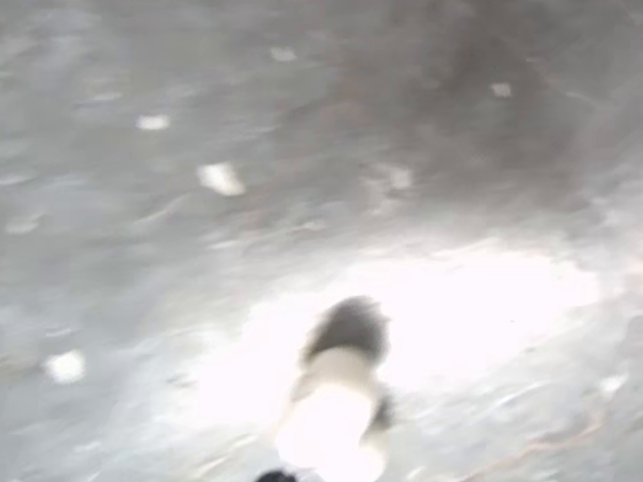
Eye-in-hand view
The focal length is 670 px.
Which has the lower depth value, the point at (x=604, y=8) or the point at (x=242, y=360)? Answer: The point at (x=604, y=8).
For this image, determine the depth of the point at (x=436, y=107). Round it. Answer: ~5 in.
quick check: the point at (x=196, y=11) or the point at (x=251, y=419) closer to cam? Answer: The point at (x=196, y=11).
